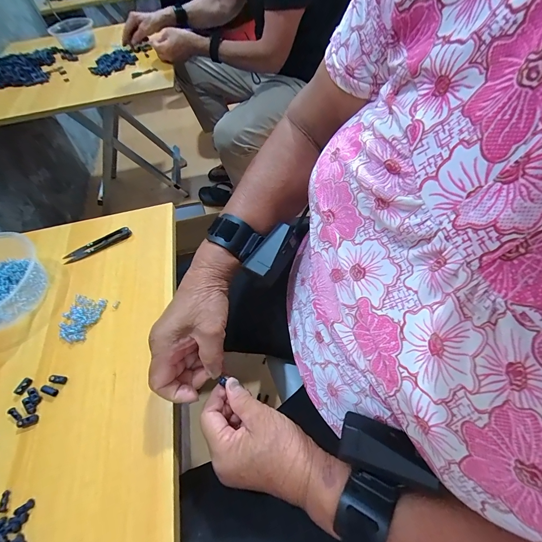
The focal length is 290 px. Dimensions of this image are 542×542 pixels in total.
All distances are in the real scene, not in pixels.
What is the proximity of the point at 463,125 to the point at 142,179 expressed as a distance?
1386 millimetres

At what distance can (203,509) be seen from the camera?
0.923ft

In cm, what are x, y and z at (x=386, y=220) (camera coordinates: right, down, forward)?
(7.3, -3.2, 18.2)

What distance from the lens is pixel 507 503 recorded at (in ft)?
0.440

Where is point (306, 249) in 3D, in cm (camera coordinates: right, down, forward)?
(4.2, -2.5, 34.0)

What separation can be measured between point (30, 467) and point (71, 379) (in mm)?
84

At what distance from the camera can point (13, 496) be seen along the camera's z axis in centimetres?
27.3

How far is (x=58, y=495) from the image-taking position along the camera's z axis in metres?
0.272

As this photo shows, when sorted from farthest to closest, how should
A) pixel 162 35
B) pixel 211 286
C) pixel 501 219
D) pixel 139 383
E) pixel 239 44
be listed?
pixel 162 35 > pixel 239 44 > pixel 139 383 > pixel 211 286 > pixel 501 219

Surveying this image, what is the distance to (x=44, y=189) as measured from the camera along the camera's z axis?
1012 mm

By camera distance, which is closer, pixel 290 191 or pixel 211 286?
pixel 211 286

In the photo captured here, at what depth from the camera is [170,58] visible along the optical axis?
0.818 metres

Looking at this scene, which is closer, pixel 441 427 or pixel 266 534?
pixel 441 427

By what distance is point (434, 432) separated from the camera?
0.501 feet

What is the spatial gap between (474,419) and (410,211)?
112mm

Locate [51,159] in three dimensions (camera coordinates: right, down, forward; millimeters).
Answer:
(-816, -415, 1073)

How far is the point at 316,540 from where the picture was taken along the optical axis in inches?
9.35

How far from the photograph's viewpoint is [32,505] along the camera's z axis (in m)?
0.269

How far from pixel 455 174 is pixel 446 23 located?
0.087m

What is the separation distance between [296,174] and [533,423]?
0.899ft

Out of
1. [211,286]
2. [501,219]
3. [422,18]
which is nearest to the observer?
[501,219]

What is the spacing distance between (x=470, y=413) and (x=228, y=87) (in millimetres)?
1133
